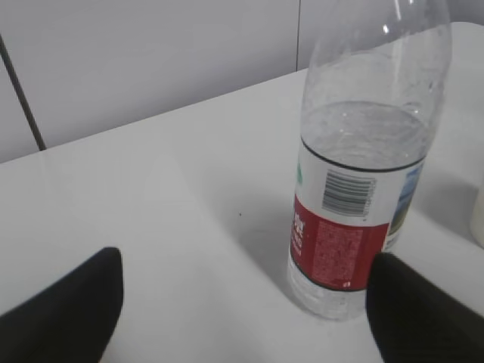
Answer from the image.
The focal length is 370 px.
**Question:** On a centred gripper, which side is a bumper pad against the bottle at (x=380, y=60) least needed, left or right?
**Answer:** left

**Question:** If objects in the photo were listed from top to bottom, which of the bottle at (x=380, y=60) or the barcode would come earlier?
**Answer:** the bottle

